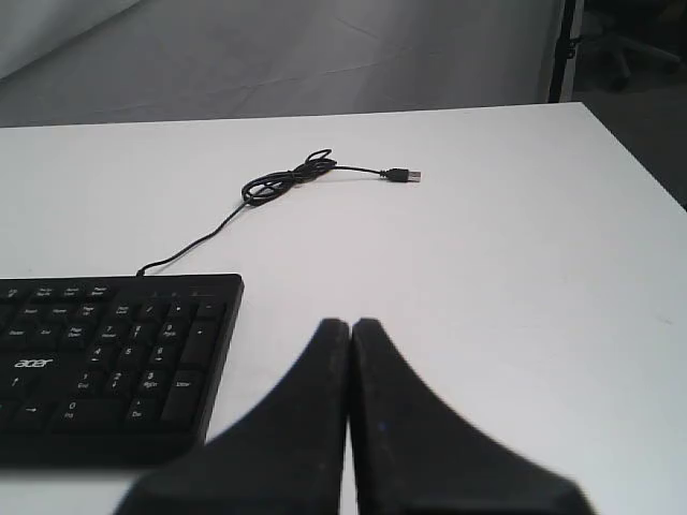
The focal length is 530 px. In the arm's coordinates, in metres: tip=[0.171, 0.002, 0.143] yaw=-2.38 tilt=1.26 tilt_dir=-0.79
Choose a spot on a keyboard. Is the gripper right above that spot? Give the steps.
Keyboard: pixel (113, 359)
Where the gripper would land: below the image
Error right in the image ~ -0.134 m
Error up in the image ~ 0.117 m
Image right, in the arm's axes = (cos(yaw), sin(yaw)) = (cos(-2.38), sin(-2.38)) = (-0.724, -0.690)
Image up, in the arm's axes = (-sin(yaw), cos(yaw)) = (0.690, -0.724)
Move = error right * image right + error up * image up = -0.134 * (-0.724, -0.690) + 0.117 * (0.690, -0.724) = (0.178, 0.008) m
Goal = tip + move = (0.171, 0.002) + (0.178, 0.008) = (0.349, 0.010) m
Length of the move = sqrt(0.178**2 + 0.008**2) = 0.178 m
Lined up (within 0.02 m)? 0.178 >= 0.02, so no
